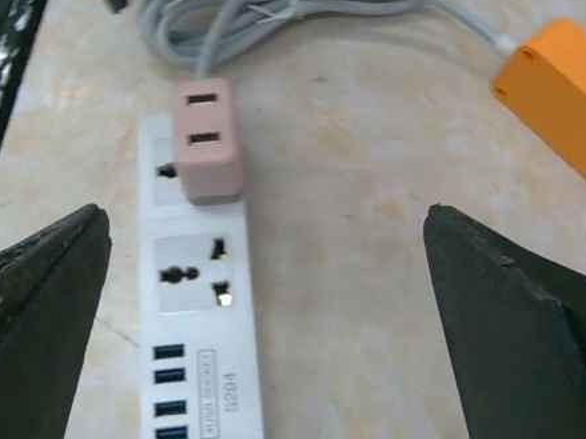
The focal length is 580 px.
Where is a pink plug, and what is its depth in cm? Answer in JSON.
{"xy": [204, 127], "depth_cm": 22.9}
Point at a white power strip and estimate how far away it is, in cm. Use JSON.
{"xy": [200, 394], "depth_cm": 22.9}
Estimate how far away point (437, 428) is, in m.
0.257
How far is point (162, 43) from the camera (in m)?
0.314
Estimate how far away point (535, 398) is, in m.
0.089
